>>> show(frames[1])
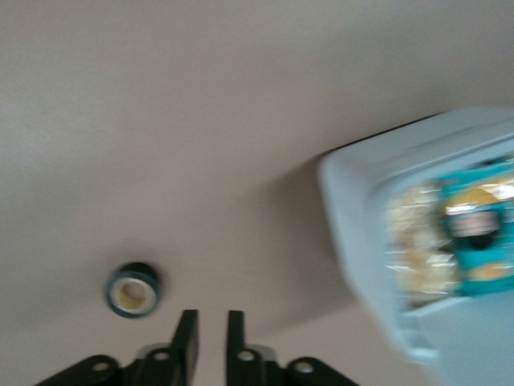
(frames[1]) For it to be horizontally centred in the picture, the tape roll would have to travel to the right.
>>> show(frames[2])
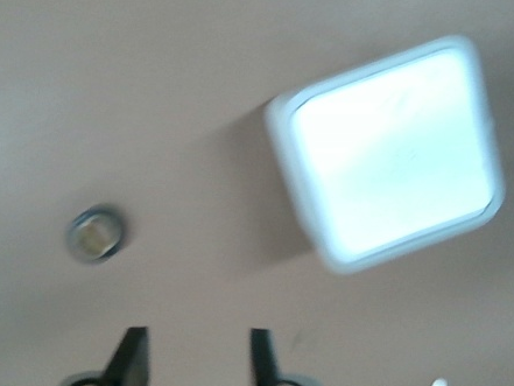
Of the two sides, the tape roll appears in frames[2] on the left.
